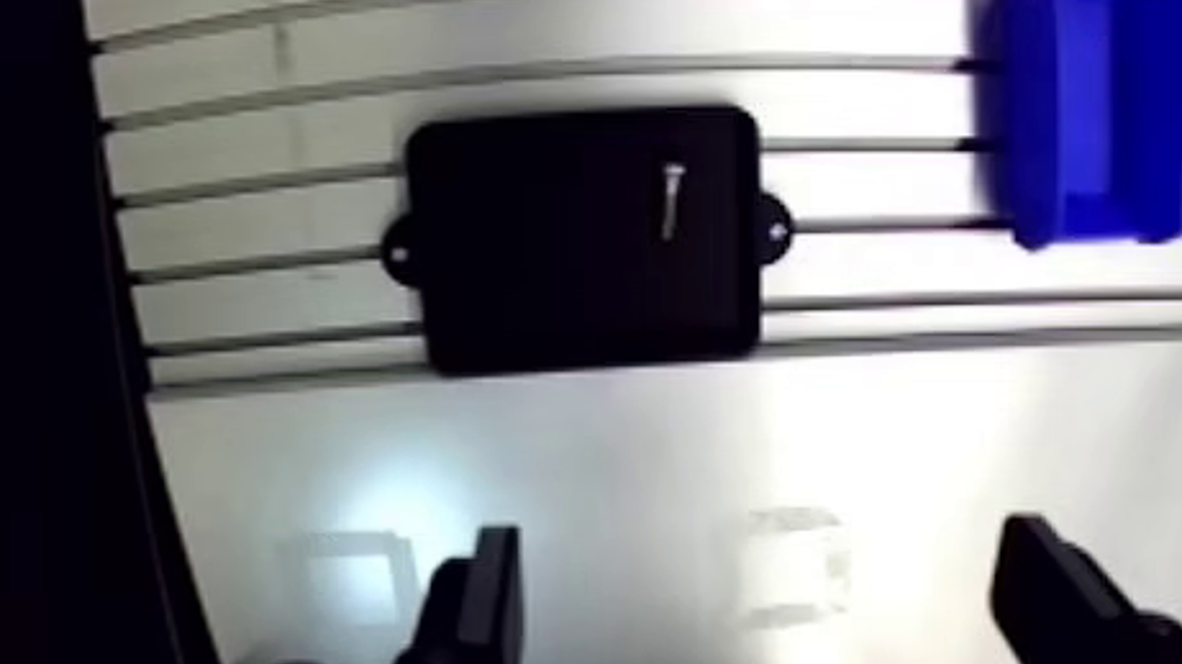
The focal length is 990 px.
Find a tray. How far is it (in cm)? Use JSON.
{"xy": [532, 285], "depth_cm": 57.3}
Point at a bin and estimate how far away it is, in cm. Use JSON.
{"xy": [1096, 96], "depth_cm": 53.7}
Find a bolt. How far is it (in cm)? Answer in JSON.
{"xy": [673, 190], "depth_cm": 55.1}
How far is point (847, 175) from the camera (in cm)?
56.2
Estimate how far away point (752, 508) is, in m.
0.646
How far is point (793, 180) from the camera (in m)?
0.563
